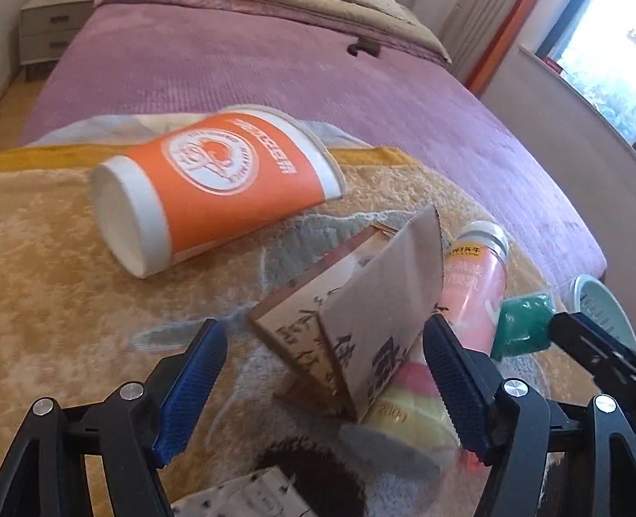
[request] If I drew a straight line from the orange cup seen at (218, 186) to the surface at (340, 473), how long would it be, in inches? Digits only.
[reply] 5.5
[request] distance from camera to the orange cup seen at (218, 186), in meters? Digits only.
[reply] 0.133
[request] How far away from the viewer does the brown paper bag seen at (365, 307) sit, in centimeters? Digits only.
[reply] 10.1
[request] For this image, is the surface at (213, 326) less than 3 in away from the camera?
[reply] nope
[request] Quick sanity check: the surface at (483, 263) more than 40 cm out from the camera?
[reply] nope
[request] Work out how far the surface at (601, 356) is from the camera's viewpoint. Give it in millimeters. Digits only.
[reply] 123
